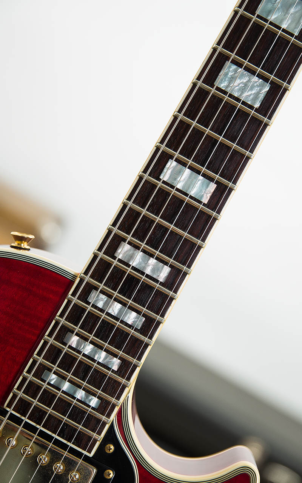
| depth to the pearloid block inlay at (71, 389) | 11.1 inches |
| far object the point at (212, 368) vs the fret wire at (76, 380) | The point at (212, 368) |
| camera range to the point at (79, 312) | 11.1 inches |
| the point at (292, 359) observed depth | 14.8 inches |
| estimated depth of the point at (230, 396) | 14.9 inches |
